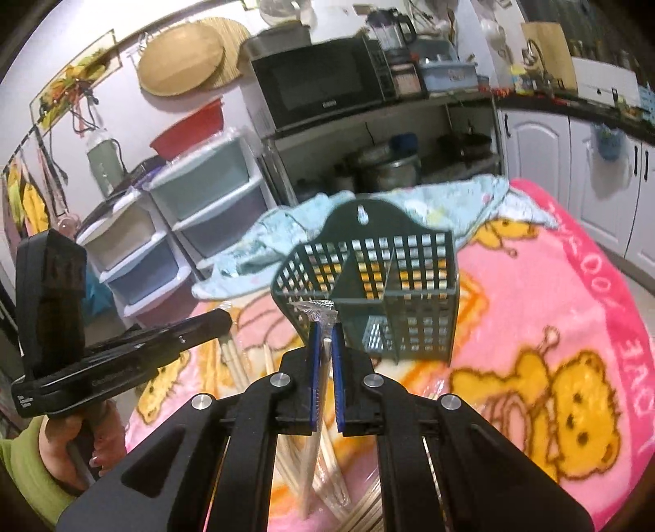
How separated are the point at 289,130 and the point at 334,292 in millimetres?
637

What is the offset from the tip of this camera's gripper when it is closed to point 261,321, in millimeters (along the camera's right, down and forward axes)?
(-103, 47, 260)

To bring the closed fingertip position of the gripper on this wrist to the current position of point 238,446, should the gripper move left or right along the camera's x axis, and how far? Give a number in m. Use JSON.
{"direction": "left", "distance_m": 0.023}

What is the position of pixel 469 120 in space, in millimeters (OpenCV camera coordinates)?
(831, -852, 1083)

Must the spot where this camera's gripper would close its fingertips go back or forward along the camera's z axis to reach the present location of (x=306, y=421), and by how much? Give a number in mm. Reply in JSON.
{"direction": "back", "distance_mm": 67}

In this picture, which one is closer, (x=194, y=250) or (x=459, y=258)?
(x=459, y=258)

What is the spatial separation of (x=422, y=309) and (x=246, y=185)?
674mm

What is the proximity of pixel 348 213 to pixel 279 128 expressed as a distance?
0.563 meters

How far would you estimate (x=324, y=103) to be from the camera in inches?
25.63

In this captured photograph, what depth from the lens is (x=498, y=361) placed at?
0.669ft

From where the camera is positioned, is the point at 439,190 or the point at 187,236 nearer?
the point at 439,190

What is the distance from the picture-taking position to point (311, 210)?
0.565 meters

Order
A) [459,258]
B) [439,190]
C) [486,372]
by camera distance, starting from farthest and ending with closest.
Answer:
1. [439,190]
2. [459,258]
3. [486,372]

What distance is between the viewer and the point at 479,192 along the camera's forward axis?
467 millimetres

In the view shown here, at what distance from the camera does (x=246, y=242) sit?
59.9 cm

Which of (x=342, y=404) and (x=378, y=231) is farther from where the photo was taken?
(x=378, y=231)

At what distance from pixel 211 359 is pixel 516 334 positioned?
0.425 meters

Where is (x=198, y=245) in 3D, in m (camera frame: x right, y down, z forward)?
(-0.428, -0.078, 0.772)

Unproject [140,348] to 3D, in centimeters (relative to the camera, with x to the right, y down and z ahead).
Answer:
(-9.5, 4.1, 9.9)

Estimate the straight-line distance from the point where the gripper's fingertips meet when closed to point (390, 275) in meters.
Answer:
0.118

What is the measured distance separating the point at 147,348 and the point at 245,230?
73.4cm

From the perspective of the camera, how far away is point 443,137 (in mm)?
1161

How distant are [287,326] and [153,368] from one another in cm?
26.2

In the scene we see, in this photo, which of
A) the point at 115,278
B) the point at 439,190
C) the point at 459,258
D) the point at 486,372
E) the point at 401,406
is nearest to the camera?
the point at 401,406

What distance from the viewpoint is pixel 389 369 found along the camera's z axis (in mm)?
252

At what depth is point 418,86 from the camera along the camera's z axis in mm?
724

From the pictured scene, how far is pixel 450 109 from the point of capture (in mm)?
1144
